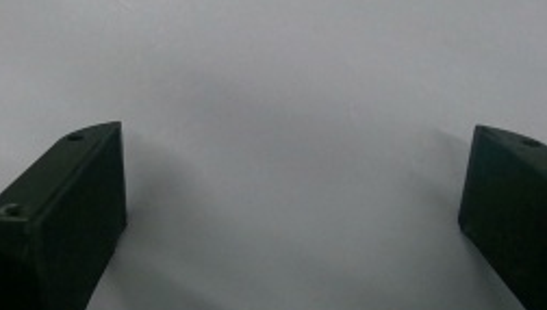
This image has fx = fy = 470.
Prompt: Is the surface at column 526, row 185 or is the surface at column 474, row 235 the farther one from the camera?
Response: surface at column 474, row 235

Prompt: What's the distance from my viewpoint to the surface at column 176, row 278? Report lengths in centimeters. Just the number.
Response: 9.8

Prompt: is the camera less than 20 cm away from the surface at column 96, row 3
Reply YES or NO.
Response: YES

